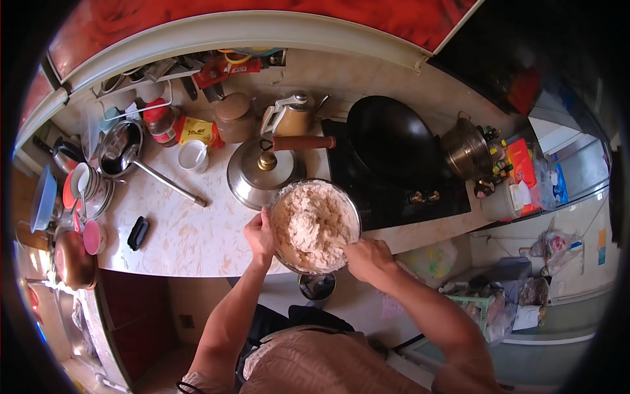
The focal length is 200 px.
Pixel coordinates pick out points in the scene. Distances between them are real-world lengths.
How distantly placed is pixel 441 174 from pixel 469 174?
0.132 m

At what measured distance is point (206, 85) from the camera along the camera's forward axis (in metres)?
0.312

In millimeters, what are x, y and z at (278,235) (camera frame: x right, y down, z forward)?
(-98, 92, 473)

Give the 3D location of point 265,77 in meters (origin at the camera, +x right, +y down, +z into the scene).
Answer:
(-0.169, -0.377, 0.542)

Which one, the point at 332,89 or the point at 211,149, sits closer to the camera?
the point at 211,149

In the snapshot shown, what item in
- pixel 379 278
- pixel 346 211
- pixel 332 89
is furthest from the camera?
pixel 332 89

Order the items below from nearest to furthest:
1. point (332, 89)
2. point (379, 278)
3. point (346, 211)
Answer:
point (379, 278), point (346, 211), point (332, 89)

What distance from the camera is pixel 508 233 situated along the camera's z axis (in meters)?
0.830

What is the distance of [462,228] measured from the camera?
0.666m

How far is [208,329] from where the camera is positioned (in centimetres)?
26.0

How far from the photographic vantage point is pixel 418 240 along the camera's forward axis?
0.617 m

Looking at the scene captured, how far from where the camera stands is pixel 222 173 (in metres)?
0.547

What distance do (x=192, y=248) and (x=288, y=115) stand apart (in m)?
0.476

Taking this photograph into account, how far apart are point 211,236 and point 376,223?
577 millimetres

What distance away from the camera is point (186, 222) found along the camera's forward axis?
0.488 metres

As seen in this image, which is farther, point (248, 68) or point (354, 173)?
point (354, 173)

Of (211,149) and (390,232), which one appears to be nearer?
(211,149)

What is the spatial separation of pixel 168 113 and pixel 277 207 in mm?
440

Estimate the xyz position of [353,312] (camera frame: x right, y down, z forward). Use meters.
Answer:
(0.207, 0.697, 1.068)

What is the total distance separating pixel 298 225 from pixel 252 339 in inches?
13.25

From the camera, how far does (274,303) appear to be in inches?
44.40

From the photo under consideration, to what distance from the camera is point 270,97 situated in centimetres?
61.3

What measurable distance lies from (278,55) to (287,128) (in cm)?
24.6
